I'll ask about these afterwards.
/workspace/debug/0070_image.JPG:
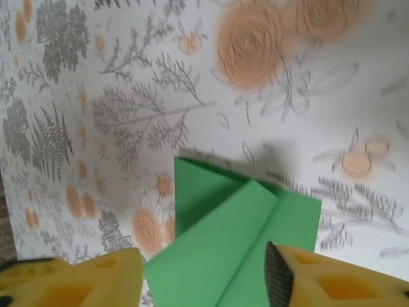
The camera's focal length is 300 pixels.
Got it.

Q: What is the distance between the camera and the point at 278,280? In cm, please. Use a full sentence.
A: As far as I can tell, the point at 278,280 is 8.5 centimeters from the camera.
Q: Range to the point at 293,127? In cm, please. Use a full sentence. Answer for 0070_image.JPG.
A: The point at 293,127 lies at roughly 14.5 centimeters from the camera.
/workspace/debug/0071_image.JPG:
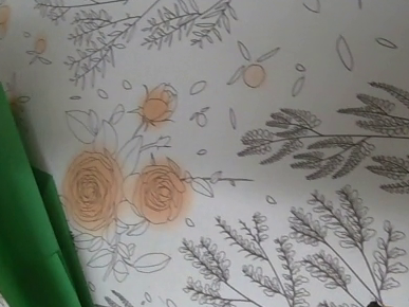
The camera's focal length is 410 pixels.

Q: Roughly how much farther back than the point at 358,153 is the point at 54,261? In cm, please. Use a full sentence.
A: From the camera, the point at 54,261 is more distant than the point at 358,153 by 6.1 centimeters.
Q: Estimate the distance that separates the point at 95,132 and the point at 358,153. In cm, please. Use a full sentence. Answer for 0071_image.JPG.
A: The actual distance between the point at 95,132 and the point at 358,153 is close to 12.5 centimeters.
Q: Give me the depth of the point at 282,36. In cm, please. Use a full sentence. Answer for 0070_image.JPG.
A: As far as I can tell, the point at 282,36 is 14.1 centimeters from the camera.
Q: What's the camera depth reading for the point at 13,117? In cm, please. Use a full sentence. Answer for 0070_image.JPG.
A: The depth of the point at 13,117 is 47.3 centimeters.
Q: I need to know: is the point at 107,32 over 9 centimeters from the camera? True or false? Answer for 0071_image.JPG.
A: true
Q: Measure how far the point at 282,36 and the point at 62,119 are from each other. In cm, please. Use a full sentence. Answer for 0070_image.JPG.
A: The vector from the point at 282,36 to the point at 62,119 has a length of 27.9 centimeters.
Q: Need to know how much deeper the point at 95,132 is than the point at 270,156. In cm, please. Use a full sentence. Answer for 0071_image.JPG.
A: With the point at 270,156 set to zero depth, the point at 95,132 sits at 4.8 centimeters.
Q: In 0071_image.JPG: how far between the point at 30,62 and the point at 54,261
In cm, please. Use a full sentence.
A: From the point at 30,62 to the point at 54,261 it is 11.2 centimeters.
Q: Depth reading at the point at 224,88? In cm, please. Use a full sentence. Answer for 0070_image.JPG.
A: The estimated depth of the point at 224,88 from the camera is 17.0 centimeters.
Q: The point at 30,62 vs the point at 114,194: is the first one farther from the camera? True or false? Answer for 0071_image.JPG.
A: true
